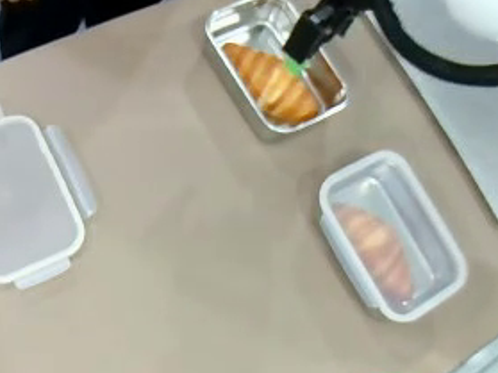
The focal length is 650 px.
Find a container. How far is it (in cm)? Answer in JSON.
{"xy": [379, 184], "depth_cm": 79.8}
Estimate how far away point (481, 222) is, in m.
0.818
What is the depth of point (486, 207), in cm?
82.6
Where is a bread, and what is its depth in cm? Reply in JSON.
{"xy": [282, 95], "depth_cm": 77.9}
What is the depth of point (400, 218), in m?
0.791
